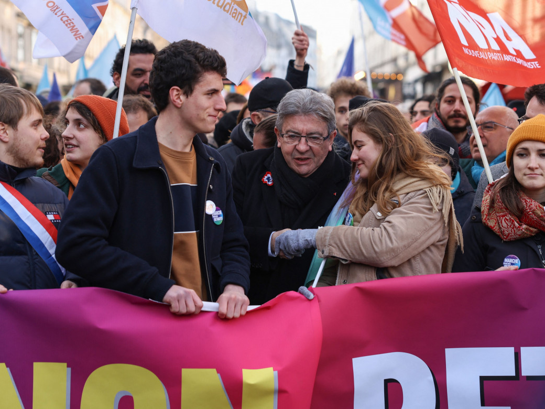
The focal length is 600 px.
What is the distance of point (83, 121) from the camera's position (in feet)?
12.1

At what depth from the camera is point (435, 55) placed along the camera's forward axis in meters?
46.0

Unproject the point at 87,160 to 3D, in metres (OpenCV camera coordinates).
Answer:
(-1.14, -0.27, 3.67)

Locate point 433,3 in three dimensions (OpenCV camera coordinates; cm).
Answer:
(105, -131, 390)

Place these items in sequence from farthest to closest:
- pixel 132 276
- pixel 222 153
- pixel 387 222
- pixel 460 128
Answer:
pixel 460 128 > pixel 222 153 > pixel 387 222 > pixel 132 276

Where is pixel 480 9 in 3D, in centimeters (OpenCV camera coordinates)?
(147, -137, 422)

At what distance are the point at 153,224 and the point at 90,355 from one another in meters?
0.64

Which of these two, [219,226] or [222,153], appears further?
[222,153]

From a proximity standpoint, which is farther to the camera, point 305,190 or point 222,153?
point 222,153

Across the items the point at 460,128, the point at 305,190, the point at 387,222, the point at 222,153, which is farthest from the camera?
the point at 460,128

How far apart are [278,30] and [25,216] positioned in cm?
5747

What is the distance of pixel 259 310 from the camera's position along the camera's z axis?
2.76 meters

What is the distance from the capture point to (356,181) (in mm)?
3574

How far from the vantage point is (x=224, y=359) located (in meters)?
2.62

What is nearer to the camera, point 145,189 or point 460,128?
point 145,189

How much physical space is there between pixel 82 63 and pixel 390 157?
475 inches

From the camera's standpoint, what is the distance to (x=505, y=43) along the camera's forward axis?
4.14 meters

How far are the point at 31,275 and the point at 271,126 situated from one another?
6.95 ft

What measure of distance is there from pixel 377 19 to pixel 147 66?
431 centimetres

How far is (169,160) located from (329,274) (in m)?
1.18

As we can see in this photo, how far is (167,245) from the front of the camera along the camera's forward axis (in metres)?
2.71

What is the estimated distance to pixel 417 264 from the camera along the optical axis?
3.07m

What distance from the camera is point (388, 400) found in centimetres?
285
